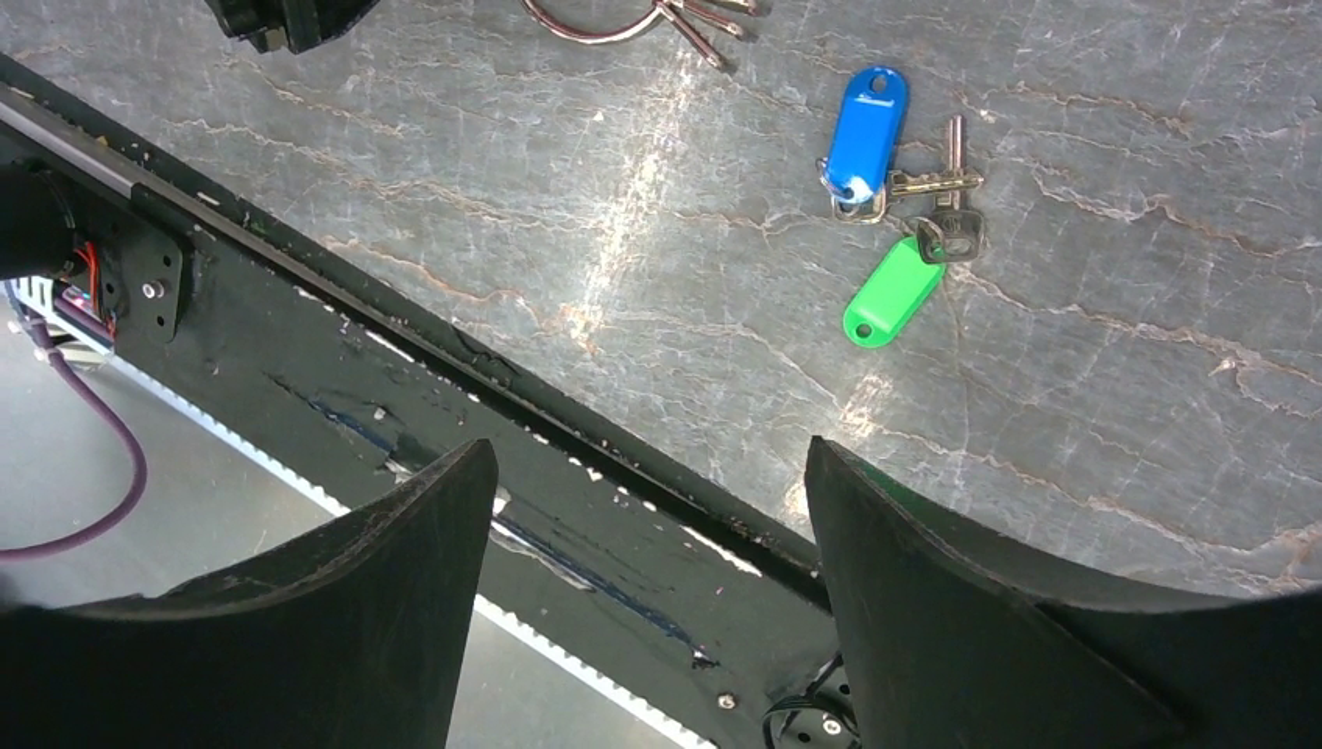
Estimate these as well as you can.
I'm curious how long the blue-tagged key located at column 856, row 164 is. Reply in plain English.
Best guess, 2 inches.
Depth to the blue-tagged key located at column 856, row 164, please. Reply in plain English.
I'd estimate 10 inches.
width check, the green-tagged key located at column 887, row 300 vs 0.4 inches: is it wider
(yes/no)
Yes.
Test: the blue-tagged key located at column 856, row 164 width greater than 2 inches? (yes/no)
No.
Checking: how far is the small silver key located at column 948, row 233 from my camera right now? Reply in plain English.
Estimated at 10 inches.
